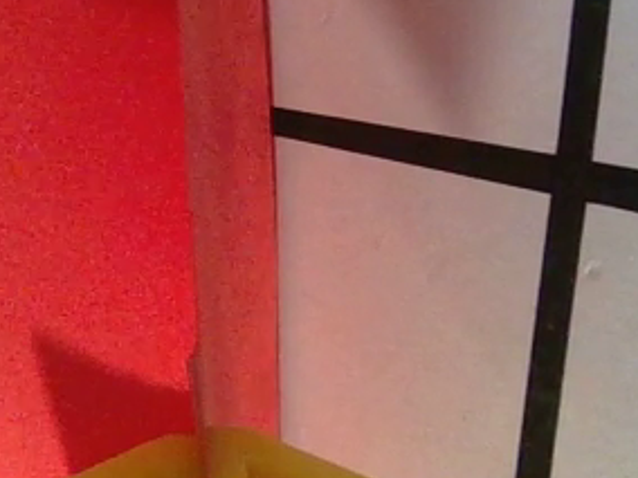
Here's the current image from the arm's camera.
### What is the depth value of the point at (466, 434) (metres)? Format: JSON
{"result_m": 0.104}

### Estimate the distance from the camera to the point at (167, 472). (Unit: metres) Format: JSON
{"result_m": 0.081}

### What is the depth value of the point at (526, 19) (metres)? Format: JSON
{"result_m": 0.093}

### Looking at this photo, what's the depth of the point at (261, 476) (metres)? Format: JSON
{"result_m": 0.082}

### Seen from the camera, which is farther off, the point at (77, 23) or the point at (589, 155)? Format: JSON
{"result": "point at (77, 23)"}

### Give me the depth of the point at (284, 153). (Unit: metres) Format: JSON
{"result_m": 0.123}

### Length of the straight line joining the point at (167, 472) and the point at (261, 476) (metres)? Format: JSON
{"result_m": 0.009}

